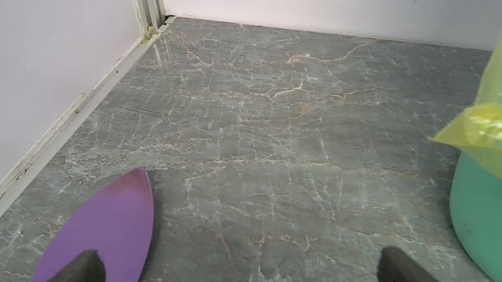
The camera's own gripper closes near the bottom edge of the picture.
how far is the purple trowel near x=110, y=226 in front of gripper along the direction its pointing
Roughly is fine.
The fingertips would come level with the purple trowel near x=110, y=226 after a forward move of 8 centimeters.
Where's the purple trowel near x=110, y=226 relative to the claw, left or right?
To bring the tool in line with the purple trowel near x=110, y=226, nudge it left.
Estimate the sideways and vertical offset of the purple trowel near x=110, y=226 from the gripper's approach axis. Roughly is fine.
To line the gripper up with the purple trowel near x=110, y=226 in its own frame, it should move 9 centimeters to the left and 7 centimeters down.
